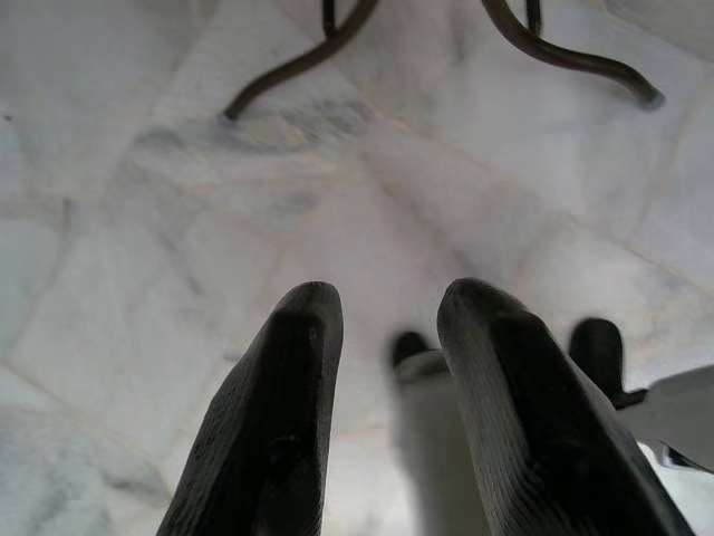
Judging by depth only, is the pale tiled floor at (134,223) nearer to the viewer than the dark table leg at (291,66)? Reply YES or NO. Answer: NO
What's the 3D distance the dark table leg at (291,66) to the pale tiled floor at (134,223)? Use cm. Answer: 36.9 cm
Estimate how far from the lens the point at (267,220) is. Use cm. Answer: 69.8 cm
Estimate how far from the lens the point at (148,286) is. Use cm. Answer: 71.3 cm
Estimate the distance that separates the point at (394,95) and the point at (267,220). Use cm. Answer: 27.4 cm
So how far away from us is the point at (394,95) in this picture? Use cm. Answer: 69.4 cm
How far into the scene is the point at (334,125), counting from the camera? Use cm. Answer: 70.0 cm
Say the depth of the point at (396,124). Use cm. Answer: 68.9 cm
